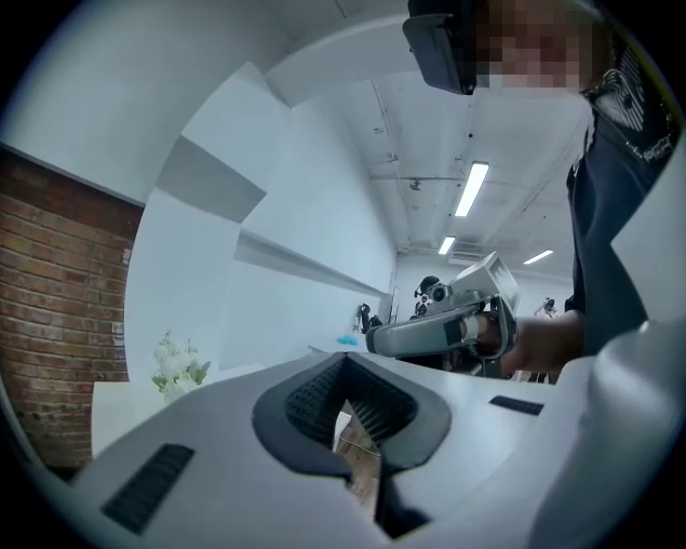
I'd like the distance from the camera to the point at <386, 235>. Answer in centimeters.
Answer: ~331.3 cm
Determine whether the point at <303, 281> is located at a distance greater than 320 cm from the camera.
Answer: no
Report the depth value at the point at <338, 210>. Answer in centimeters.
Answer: ~153.6 cm
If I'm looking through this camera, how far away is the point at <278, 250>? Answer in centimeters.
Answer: ~107.1 cm
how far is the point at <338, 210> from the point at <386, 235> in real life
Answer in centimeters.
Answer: ~202.5 cm
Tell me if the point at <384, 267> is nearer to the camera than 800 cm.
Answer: yes
